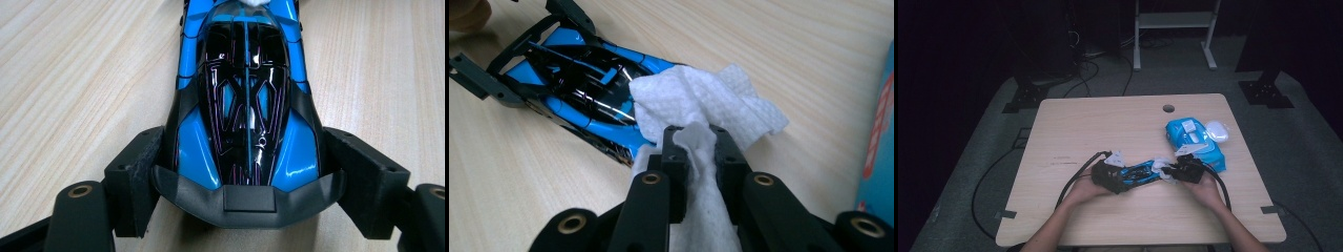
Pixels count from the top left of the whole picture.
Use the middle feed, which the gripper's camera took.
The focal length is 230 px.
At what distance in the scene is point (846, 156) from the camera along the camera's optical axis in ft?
0.389

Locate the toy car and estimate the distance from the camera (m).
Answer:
(580, 84), 0.133 m

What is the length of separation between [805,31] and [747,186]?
156mm

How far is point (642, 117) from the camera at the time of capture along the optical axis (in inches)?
4.09

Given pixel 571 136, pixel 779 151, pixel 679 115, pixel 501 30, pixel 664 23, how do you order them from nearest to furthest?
pixel 679 115, pixel 779 151, pixel 571 136, pixel 664 23, pixel 501 30

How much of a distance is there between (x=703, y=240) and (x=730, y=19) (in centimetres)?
17.5

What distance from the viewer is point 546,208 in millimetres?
127

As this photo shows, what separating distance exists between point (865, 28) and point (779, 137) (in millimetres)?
113

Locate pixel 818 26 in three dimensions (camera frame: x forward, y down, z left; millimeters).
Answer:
(170, -74, -110)

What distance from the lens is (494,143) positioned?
0.511 ft

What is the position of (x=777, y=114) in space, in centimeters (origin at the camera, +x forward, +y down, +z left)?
(10.0, -0.5, -4.6)

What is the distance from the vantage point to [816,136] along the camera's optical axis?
12.7 cm

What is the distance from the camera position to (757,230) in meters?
0.054

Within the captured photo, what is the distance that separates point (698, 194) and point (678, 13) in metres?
0.176

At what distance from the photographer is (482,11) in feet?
0.634

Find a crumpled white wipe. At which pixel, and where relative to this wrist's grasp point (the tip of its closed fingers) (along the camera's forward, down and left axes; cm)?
[701, 105], offset (-1.6, -1.5, -0.4)

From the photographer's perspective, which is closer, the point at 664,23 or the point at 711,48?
the point at 711,48

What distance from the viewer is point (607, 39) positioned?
197mm

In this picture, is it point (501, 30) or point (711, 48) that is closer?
point (711, 48)
